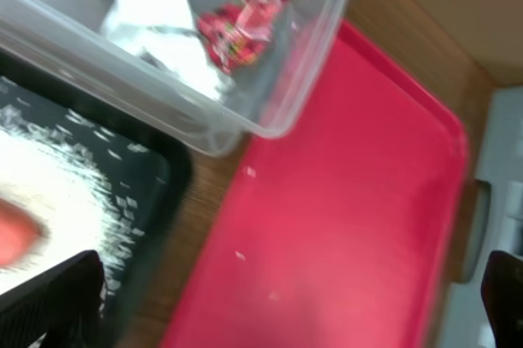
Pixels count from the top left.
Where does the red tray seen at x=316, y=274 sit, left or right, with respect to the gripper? Right.
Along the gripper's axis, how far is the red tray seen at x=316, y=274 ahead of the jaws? 0.226 m.
